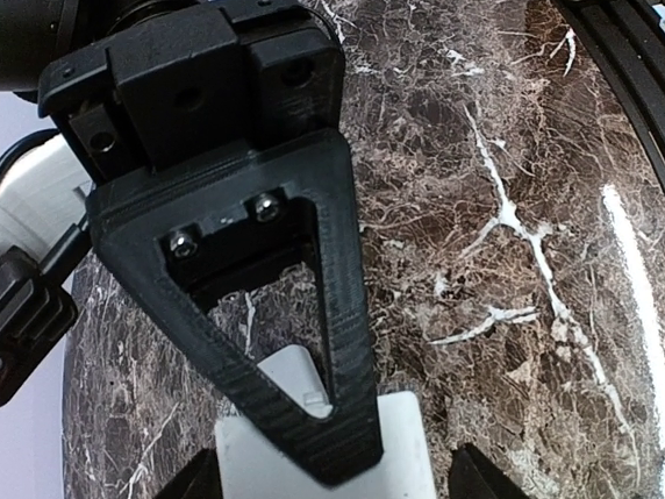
range delta pixel <395, 72> minus pixel <24, 15> ... 251 millimetres
pixel <26, 309> vs pixel <95, 382> farther ... pixel <95, 382>
greater camera distance (pixel <271, 151>, pixel <280, 300>) ... pixel <280, 300>
pixel <321, 199> depth ... 89 millimetres
